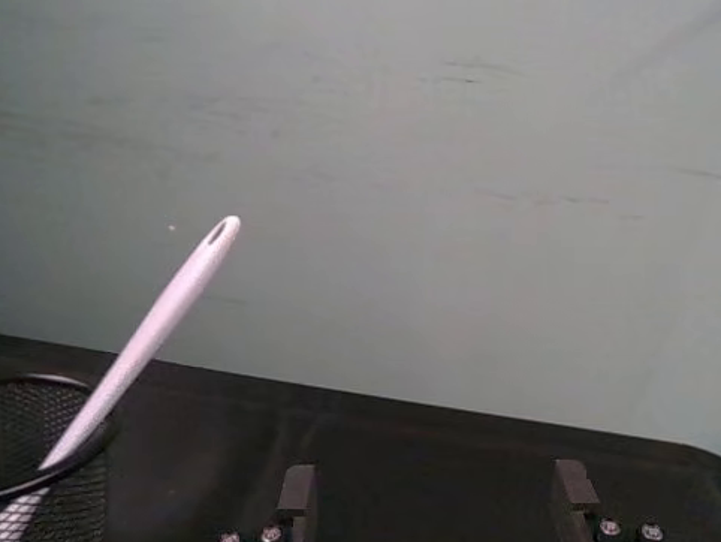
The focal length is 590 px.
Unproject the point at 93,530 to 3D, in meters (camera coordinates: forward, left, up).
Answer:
(0.227, 0.100, -0.098)

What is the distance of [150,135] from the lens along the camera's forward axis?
76.5cm

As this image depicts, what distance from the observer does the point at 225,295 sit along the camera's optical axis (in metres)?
0.805

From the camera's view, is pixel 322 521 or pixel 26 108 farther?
pixel 26 108

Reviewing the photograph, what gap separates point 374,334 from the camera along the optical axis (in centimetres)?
78.4

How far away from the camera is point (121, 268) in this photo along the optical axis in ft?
2.692

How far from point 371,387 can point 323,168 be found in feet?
0.985

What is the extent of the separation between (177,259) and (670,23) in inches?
26.23

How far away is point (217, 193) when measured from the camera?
77.0 centimetres

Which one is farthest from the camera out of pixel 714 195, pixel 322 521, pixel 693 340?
pixel 693 340

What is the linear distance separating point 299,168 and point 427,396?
0.345 metres

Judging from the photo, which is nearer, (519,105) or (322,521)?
(322,521)

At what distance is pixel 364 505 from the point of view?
0.352 m

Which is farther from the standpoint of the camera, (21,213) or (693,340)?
(21,213)

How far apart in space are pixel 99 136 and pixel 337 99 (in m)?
0.318

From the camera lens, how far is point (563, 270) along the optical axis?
71.9cm

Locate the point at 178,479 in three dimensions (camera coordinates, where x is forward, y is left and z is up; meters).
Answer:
(0.363, 0.110, -0.127)

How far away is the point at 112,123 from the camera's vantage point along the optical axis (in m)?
0.769

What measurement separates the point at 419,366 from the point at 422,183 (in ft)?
0.798

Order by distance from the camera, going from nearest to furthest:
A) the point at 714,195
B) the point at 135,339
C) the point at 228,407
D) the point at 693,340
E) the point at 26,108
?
the point at 135,339, the point at 228,407, the point at 714,195, the point at 693,340, the point at 26,108

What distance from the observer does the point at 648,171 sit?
0.670m

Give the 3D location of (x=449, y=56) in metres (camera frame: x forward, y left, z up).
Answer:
(0.677, -0.104, 0.250)

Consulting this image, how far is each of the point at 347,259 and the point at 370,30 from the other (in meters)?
0.279
